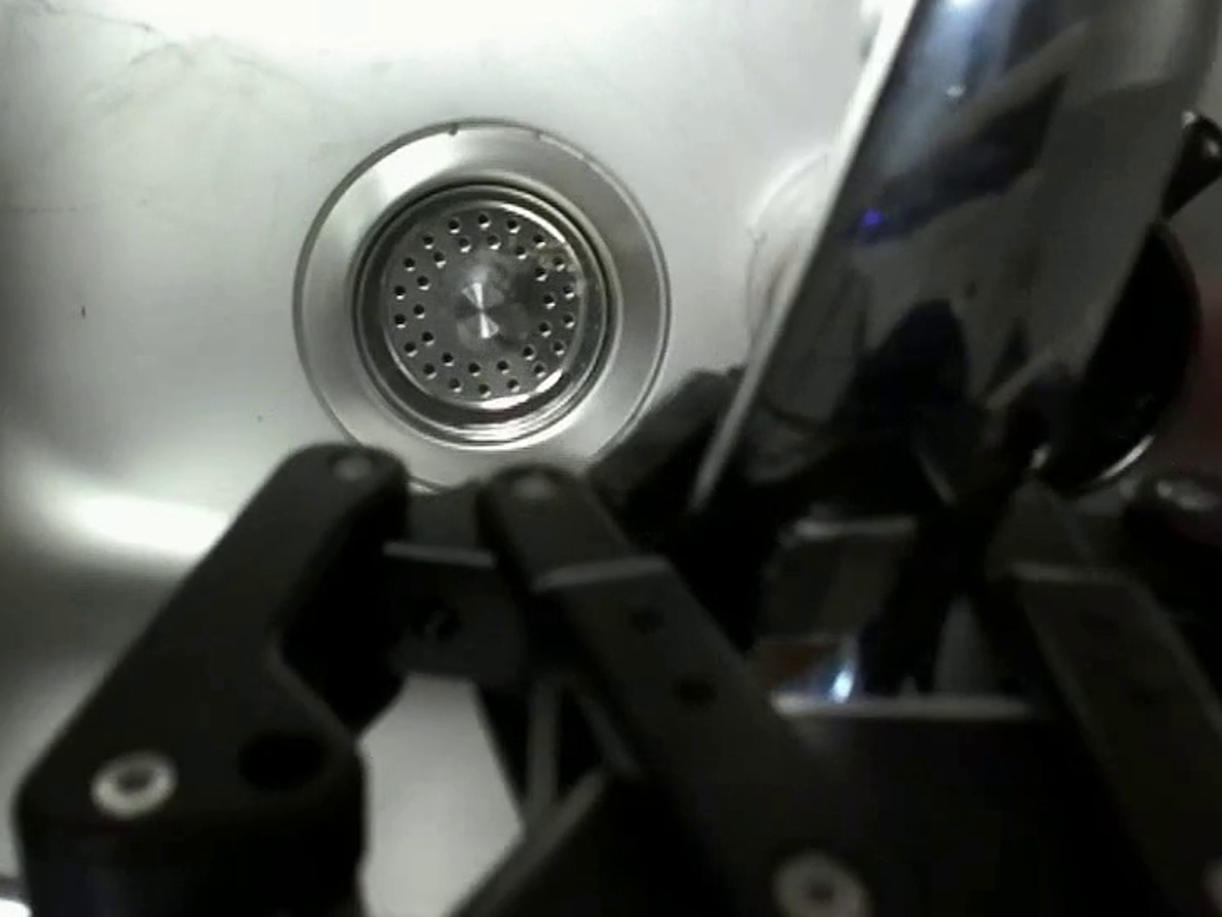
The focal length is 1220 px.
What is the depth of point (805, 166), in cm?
38.4
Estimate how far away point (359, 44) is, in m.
0.38
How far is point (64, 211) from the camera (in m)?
0.39
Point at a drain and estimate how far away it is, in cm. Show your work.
Pixel: (481, 296)
Opposite edges: (296, 330), (661, 269)
Apparent span = sqrt((661 - 296)**2 + (330 - 269)**2) = 370 px
Actual span ~ 11.8 cm
Depth = focal length * actual span / apparent span = 1220 * 11.8 / 370 = 38.9 cm
